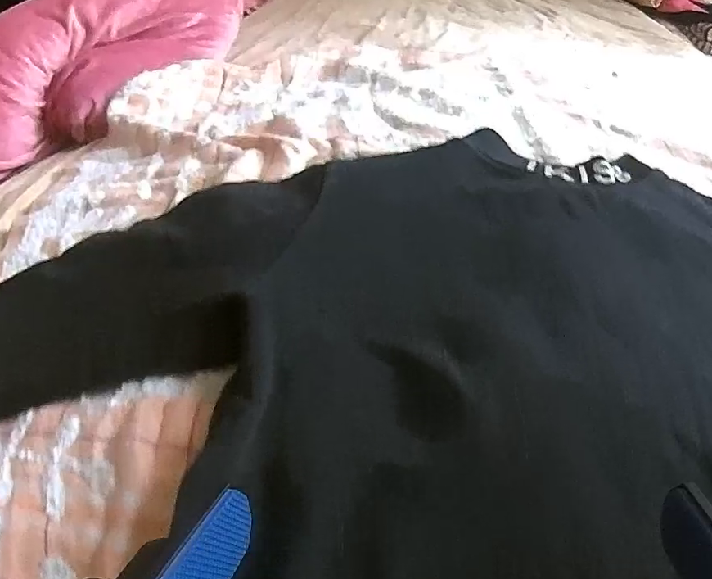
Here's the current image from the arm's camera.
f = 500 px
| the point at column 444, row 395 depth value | 206 millimeters |
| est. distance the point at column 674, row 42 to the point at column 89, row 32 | 1150 millimeters |
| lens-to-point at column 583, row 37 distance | 848 millimeters |
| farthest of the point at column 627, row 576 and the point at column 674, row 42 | The point at column 674, row 42 |
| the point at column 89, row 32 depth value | 512 millimeters |
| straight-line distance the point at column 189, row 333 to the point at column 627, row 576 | 220 millimeters |
